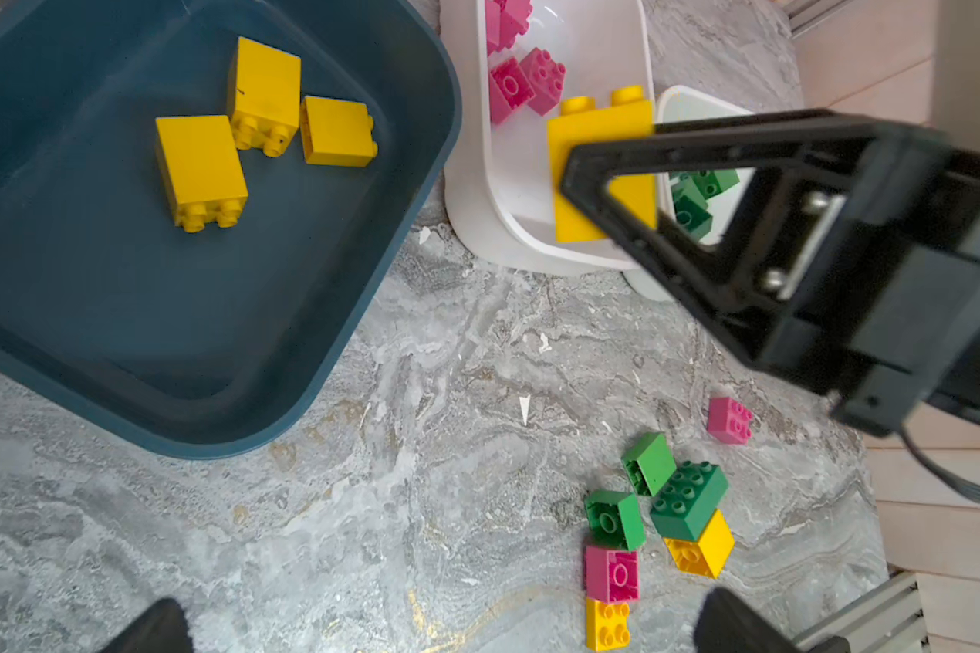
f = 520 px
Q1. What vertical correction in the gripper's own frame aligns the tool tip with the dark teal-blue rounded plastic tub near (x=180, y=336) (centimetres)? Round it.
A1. down: 3

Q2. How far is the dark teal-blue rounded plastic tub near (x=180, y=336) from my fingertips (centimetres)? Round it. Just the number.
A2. 21

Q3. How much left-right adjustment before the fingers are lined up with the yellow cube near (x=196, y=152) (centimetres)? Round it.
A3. left: 11

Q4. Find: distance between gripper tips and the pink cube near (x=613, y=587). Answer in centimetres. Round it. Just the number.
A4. 31

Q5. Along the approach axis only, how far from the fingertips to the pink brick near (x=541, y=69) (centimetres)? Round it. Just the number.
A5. 37

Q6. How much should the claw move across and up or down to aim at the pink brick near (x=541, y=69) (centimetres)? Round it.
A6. right: 8, then up: 7

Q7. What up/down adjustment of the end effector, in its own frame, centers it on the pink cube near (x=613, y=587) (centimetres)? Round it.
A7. down: 22

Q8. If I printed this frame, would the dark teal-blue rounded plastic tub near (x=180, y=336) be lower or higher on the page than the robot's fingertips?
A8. higher

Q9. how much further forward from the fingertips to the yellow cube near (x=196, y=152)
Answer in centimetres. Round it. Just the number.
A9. 19

